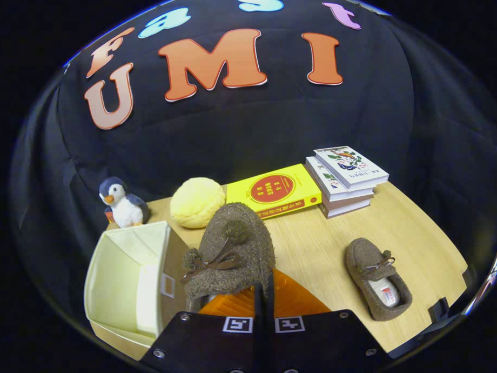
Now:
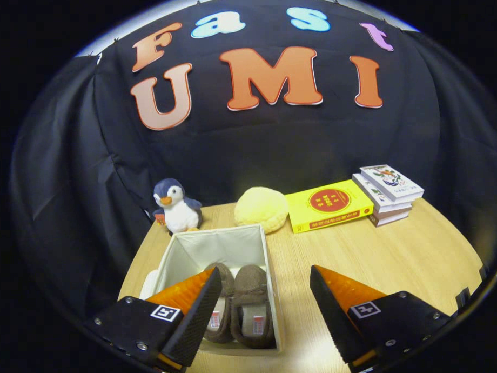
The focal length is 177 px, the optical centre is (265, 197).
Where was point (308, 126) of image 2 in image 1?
[251, 109]
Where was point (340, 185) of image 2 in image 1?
[287, 170]
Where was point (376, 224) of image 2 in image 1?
[327, 215]
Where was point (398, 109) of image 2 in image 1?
[363, 87]
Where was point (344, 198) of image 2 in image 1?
[288, 185]
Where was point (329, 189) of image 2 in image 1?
[274, 175]
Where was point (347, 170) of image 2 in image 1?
[302, 152]
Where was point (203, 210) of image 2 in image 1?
[150, 204]
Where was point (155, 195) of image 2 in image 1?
[100, 194]
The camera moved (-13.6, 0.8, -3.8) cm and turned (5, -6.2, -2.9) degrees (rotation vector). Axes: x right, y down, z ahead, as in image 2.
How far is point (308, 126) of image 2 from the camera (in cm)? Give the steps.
In image 1: (251, 109)
Lens distortion: too large to triangulate
Estimated depth: about 62.7 cm
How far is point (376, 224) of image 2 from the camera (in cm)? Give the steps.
In image 1: (327, 215)
Lens distortion: too large to triangulate
Estimated depth: about 48.3 cm
